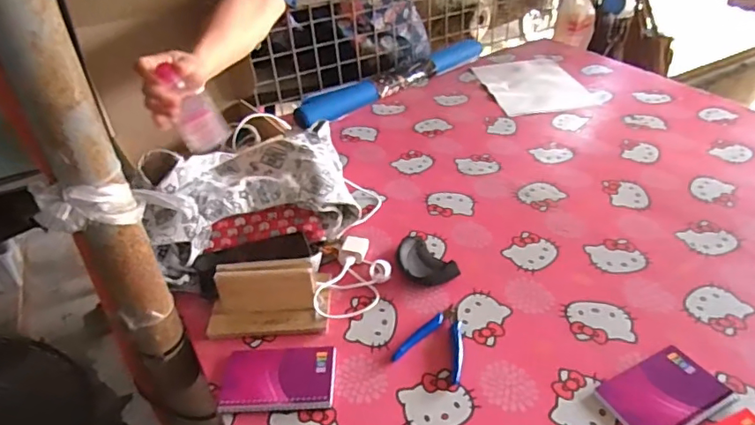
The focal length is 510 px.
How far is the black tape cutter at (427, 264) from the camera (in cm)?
75.9
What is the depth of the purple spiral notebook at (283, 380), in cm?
62.2
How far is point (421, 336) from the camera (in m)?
0.656
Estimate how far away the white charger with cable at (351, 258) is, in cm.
74.2
